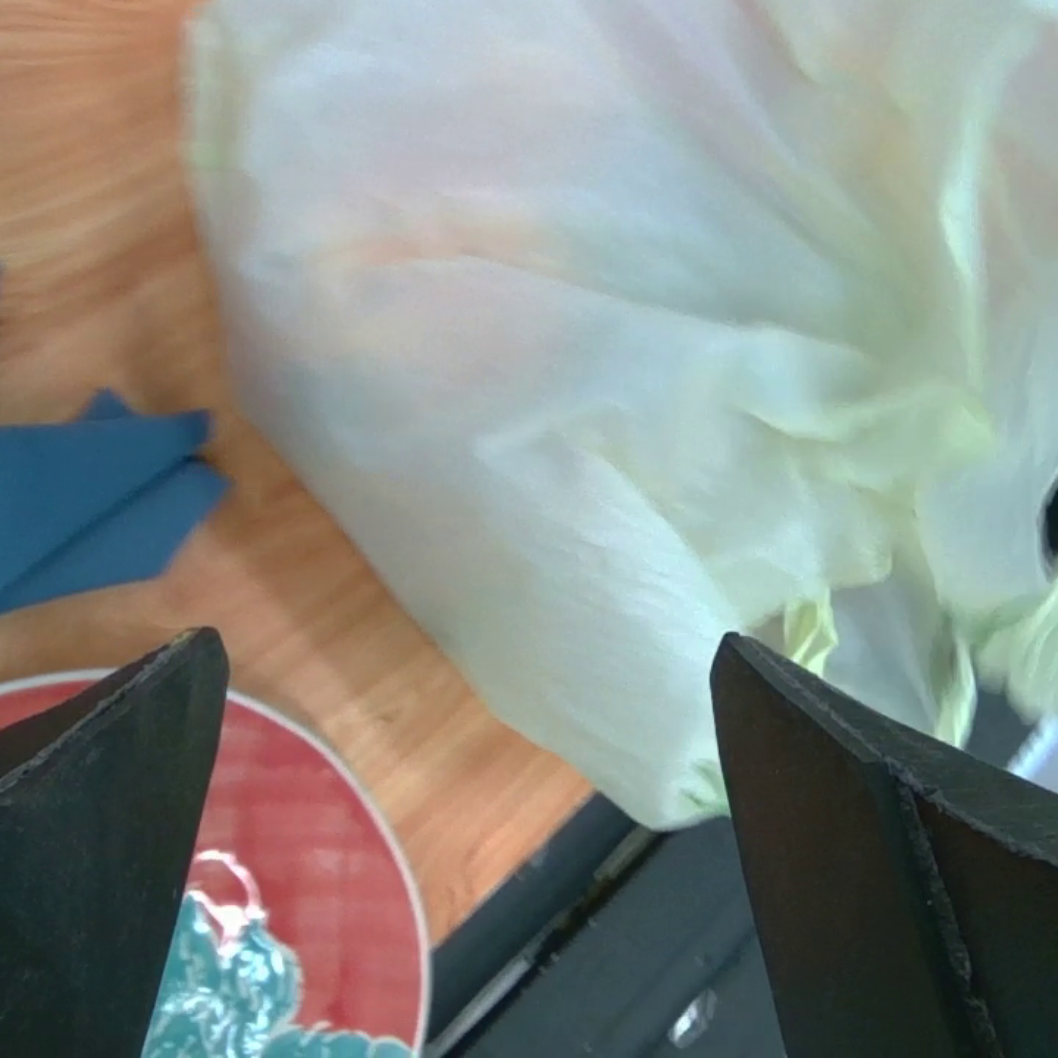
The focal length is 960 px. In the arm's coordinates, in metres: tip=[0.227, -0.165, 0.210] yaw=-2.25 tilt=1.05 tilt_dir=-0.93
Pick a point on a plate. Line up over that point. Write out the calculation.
Plate: pixel (299, 972)
Where the gripper would land: (240, 654)
Gap right in the picture ≈ 0.023 m
Gap up in the picture ≈ -0.106 m
Picture right, in the arm's axes = (cos(yaw), sin(yaw)) = (cos(-2.25), sin(-2.25)) = (-0.628, -0.778)
Picture up, in the arm's axes = (-sin(yaw), cos(yaw)) = (0.778, -0.628)
Move = gap right × picture right + gap up × picture up = 0.023 × (-0.628, -0.778) + (-0.106) × (0.778, -0.628) = (-0.097, 0.049) m
New position = tip + move = (0.227, -0.165) + (-0.097, 0.049) = (0.130, -0.116) m
Length of the move = √((-0.097)² + 0.049²) = 0.109 m
Lined up already (within 0.02 m)? 0.109 ≥ 0.02, so no
